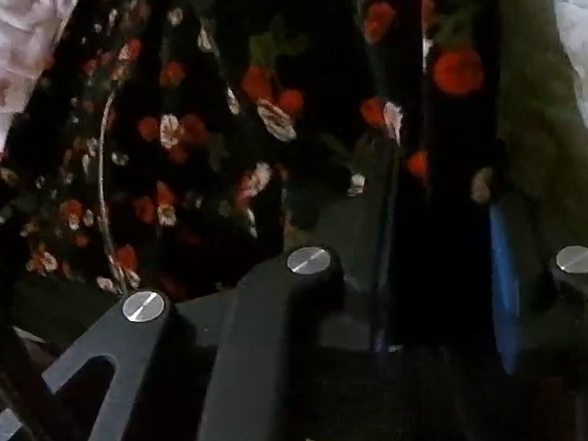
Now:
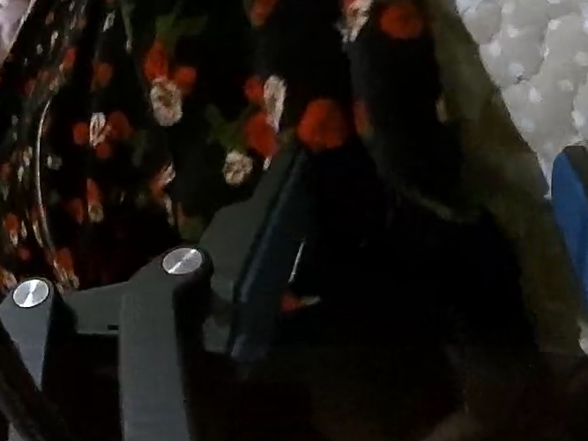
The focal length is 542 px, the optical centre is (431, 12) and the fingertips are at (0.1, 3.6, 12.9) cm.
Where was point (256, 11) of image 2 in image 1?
[370, 27]
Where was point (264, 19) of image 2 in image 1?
[380, 37]
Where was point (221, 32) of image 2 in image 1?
[328, 51]
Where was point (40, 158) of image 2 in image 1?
[104, 152]
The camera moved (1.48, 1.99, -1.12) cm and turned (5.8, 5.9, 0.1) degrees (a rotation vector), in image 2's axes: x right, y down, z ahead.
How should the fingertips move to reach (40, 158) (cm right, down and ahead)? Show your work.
Match in image 1: (104, 152)
Lens distortion: too large to triangulate
Estimated depth: about 22.0 cm
Right of the camera: about -20.3 cm
Down from the camera: about 7.5 cm
From the fingertips = (right, down, depth) - fingertips = (-20.3, 7.5, 22.0) - (0.1, 3.6, 12.9) = (-20.4, 3.9, 9.1) cm
Between the fingers? no
